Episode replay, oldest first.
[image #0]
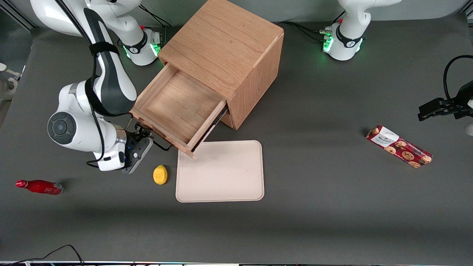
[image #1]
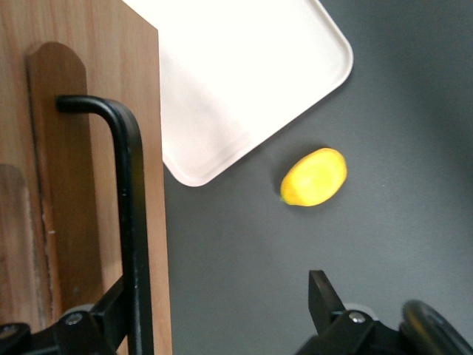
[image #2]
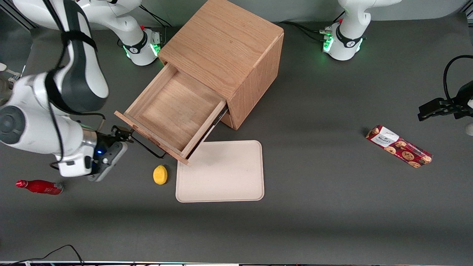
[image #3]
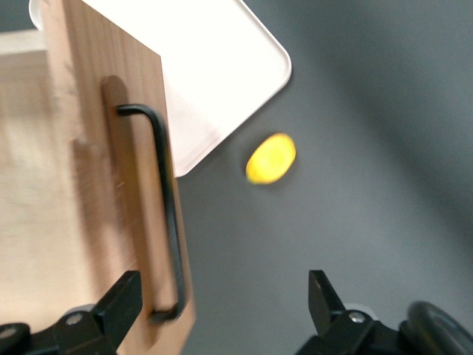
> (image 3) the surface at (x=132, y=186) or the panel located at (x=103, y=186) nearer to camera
The panel located at (x=103, y=186)
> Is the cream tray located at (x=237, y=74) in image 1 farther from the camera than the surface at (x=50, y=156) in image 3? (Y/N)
Y
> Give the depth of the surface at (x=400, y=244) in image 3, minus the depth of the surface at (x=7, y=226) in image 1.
33.6 cm
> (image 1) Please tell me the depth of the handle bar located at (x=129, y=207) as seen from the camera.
11.6 cm
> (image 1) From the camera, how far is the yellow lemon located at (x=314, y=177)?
32.8 cm
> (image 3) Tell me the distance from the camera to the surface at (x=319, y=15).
41.0 cm
